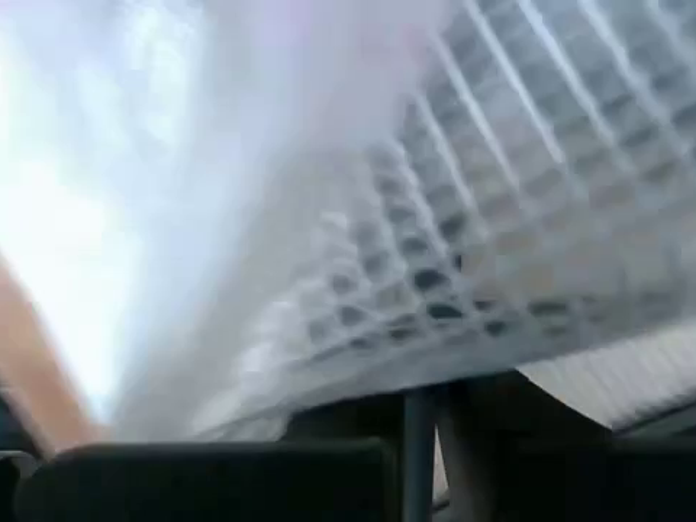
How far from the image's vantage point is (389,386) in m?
0.07

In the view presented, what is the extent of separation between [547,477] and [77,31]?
20.3 centimetres

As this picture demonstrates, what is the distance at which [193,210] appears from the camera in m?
0.17

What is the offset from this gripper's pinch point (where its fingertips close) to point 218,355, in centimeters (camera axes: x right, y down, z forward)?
(-6.4, 1.6, 6.6)

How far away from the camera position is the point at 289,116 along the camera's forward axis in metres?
0.14

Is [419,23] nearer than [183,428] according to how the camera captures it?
Yes

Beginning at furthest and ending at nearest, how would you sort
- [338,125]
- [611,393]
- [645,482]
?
[338,125] > [611,393] > [645,482]

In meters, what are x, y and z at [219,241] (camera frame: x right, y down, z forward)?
(-0.044, -0.007, 0.164)

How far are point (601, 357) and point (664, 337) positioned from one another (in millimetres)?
15

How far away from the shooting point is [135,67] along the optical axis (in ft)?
0.54

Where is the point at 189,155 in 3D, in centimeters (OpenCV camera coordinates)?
(-5.3, -3.6, 16.2)

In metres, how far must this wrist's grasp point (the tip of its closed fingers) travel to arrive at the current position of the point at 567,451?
0.07

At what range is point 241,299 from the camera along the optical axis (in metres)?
0.17

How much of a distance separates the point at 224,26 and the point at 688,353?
0.509 feet

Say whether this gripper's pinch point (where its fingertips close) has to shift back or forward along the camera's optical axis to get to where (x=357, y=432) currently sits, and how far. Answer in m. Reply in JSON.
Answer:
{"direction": "back", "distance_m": 0.050}

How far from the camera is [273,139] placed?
5.78 inches

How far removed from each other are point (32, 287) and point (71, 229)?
1.57 inches

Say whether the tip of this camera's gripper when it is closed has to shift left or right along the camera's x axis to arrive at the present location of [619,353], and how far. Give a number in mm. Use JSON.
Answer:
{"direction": "right", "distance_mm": 48}

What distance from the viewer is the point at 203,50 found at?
152mm

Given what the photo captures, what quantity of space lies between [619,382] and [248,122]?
0.13m

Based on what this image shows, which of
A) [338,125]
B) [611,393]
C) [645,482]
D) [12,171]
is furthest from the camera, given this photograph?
[12,171]

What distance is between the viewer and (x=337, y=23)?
13.0 centimetres

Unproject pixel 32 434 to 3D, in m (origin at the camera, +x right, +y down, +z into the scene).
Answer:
(-0.149, 0.082, 0.230)

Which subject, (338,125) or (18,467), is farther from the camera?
(18,467)

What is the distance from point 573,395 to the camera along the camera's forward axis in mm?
113

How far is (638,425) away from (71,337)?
0.694ft

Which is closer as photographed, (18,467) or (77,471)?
(77,471)
